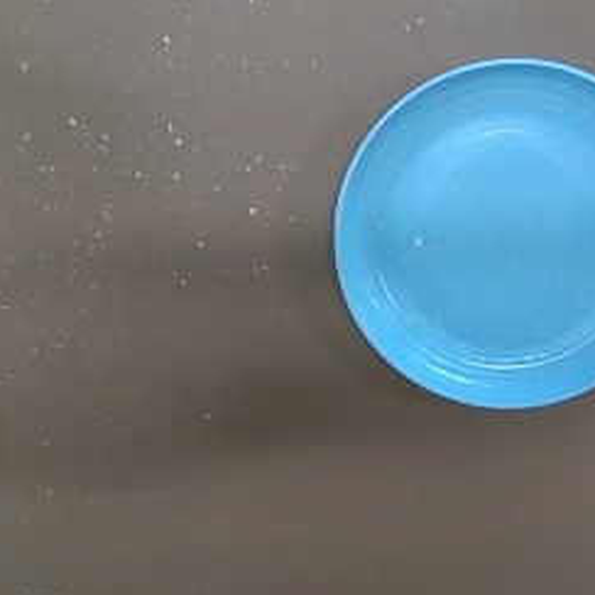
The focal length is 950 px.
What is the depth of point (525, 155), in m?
0.532
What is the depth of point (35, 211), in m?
0.536
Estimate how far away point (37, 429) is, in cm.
56.4
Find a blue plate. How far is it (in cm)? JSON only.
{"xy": [512, 211], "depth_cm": 54.0}
